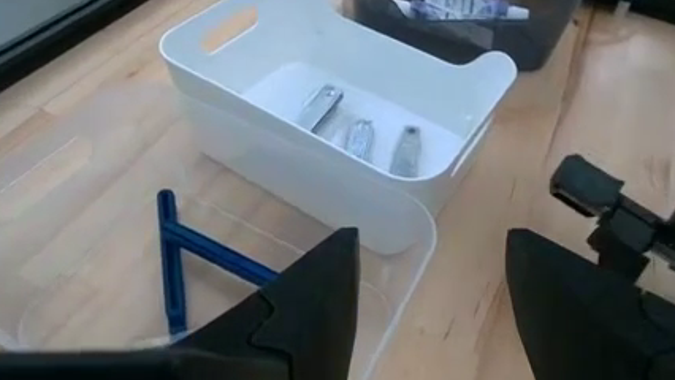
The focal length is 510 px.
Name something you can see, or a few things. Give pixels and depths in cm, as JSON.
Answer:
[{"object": "slim blue toothbrush", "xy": [179, 271], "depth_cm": 29.4}]

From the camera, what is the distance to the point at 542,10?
17.11 inches

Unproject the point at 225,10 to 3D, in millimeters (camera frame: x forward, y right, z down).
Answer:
(346, -74, -121)

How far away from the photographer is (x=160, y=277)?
0.303 m

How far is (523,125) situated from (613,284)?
1.136 ft

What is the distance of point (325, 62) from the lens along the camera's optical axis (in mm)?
413

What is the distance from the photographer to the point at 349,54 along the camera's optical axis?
39.6 cm

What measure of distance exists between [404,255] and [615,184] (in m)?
0.128

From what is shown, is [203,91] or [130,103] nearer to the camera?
[203,91]

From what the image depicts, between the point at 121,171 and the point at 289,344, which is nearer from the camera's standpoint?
the point at 289,344

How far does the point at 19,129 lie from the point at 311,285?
36.6 centimetres

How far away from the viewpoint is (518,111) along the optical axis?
406 millimetres

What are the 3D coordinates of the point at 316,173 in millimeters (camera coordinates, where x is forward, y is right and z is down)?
(287, -11, -10)

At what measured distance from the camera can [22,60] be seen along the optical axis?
40.2 centimetres

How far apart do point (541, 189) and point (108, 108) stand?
1.045 feet

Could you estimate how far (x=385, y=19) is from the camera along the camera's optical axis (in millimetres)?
390

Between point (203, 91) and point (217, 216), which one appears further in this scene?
point (217, 216)

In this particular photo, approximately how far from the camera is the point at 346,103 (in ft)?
1.288
